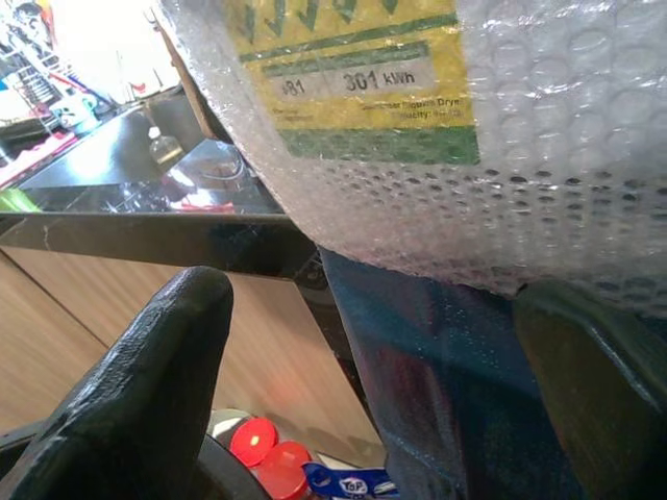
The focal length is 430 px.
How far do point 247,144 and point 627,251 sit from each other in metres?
0.145

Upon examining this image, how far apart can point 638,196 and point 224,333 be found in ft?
0.342

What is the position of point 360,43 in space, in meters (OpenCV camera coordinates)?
(0.006, -0.052, 0.108)

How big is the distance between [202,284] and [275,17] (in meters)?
0.079

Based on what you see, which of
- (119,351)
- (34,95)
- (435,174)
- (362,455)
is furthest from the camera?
(34,95)

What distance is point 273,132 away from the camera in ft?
0.537

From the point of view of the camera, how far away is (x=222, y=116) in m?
0.179

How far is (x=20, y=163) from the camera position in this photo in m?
1.108

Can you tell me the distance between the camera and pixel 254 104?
6.12 inches

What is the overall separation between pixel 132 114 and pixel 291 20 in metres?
1.218

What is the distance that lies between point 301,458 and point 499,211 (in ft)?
2.910

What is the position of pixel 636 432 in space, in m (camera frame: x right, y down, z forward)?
(0.045, 0.028, 0.063)

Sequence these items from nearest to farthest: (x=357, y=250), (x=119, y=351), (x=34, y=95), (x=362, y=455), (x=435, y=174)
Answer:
(x=119, y=351) < (x=435, y=174) < (x=357, y=250) < (x=362, y=455) < (x=34, y=95)

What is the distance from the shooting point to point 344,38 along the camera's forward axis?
0.109 meters

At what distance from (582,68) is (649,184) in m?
0.035

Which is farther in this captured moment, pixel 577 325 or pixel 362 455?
pixel 362 455

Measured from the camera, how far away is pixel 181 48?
15.9cm

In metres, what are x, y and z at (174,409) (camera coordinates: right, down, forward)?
(-0.026, 0.026, 0.067)

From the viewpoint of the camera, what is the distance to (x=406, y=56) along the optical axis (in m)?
0.104

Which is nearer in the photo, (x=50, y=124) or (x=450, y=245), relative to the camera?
(x=450, y=245)

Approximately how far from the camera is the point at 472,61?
0.097m

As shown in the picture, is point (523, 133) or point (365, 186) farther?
point (365, 186)

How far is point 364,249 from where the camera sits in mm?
196
